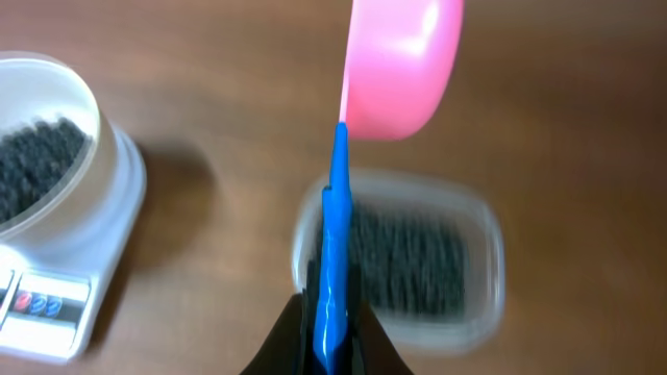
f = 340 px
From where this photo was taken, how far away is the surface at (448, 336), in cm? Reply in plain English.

The image puts the surface at (448, 336) at a depth of 24.2 cm.

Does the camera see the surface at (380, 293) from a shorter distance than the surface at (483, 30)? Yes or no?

yes

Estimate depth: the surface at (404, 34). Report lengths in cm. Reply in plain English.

In this image, the depth of the surface at (404, 34) is roughly 11.7 cm.

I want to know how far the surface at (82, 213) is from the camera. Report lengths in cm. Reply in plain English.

In this image, the depth of the surface at (82, 213) is roughly 28.2 cm.

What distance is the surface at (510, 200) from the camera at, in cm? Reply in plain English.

The image puts the surface at (510, 200) at a depth of 35.7 cm.

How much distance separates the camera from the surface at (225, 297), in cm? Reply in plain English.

The camera sees the surface at (225, 297) at a depth of 31.6 cm.

